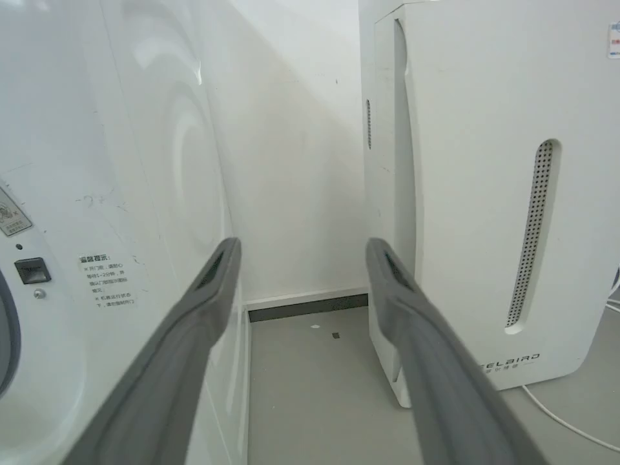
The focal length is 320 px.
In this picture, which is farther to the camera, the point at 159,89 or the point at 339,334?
the point at 339,334

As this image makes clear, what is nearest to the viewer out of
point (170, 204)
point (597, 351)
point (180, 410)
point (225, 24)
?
point (180, 410)

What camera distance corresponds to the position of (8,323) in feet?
0.881

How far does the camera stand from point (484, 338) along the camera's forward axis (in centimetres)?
55.7

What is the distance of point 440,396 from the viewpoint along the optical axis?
6.4cm

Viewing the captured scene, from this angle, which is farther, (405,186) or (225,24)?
(225,24)

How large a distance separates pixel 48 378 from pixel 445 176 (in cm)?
50.7

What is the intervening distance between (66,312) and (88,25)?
233 millimetres

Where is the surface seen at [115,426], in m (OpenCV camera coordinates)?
(-0.034, 0.034, 0.054)

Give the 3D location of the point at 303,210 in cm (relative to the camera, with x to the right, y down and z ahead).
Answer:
(-1.8, -5.6, 80.2)

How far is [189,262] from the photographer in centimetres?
37.0

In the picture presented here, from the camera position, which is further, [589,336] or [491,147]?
[589,336]

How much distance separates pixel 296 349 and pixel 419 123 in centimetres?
61.4

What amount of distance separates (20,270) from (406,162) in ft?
1.462

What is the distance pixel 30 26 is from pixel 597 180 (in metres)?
0.649

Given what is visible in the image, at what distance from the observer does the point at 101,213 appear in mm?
224

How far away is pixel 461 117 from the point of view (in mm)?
400

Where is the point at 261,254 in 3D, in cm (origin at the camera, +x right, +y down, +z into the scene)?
(-12.7, 5.8, 83.4)

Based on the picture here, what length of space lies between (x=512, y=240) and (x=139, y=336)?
1.628ft

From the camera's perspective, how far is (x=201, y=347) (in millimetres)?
76

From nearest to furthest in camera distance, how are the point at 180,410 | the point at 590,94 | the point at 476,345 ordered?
the point at 180,410 < the point at 590,94 < the point at 476,345

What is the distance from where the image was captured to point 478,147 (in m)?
0.416

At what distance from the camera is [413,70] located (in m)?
0.378
